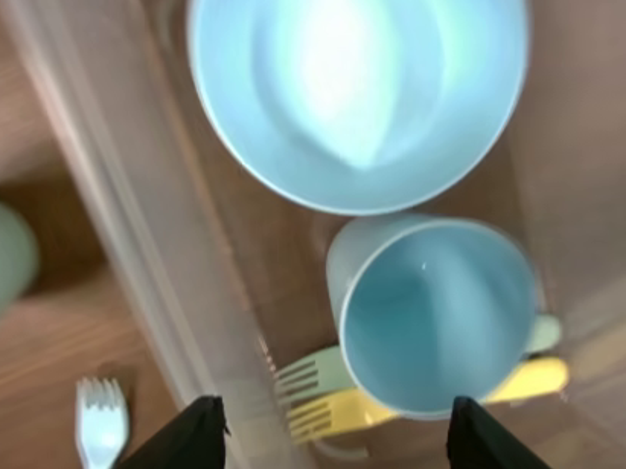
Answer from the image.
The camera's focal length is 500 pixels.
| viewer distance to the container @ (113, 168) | 246 millimeters |
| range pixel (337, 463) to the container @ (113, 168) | 205 millimeters |
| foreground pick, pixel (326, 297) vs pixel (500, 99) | pixel (500, 99) |
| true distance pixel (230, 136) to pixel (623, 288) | 234 millimeters |
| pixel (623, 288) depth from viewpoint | 270 millimeters |
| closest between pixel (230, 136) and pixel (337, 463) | pixel (230, 136) |
